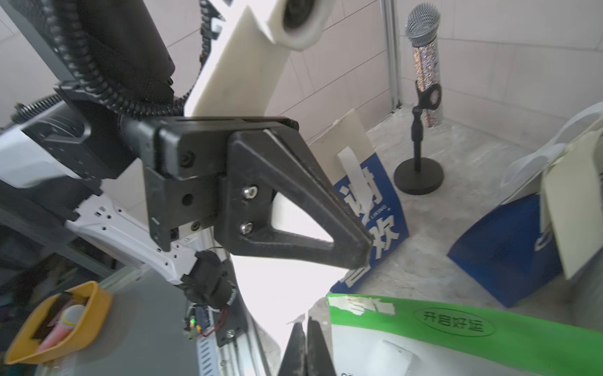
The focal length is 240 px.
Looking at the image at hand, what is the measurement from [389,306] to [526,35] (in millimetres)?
575

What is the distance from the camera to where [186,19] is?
0.562m

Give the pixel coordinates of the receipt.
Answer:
(281, 280)

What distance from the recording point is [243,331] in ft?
1.613

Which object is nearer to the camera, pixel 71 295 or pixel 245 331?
pixel 245 331

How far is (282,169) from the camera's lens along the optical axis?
4.70 inches

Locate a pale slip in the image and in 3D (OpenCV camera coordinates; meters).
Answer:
(572,206), at (0.278, 0.018, 0.240)

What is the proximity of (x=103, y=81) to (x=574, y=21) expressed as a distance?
0.646 metres

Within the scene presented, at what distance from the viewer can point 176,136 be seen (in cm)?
10.9

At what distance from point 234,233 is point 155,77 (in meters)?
0.121

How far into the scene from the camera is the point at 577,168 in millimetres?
232

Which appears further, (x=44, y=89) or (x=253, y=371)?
(x=44, y=89)

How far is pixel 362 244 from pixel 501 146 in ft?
2.208

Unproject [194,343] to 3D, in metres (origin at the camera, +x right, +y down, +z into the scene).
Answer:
(-0.235, 0.321, 0.518)

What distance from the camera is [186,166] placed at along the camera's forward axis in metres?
0.117

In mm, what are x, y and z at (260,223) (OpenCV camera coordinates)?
(-24, 20, 143)

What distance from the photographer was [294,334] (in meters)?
0.083

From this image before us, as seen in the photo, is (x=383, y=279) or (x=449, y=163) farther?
(x=449, y=163)

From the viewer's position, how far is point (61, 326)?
60.4cm
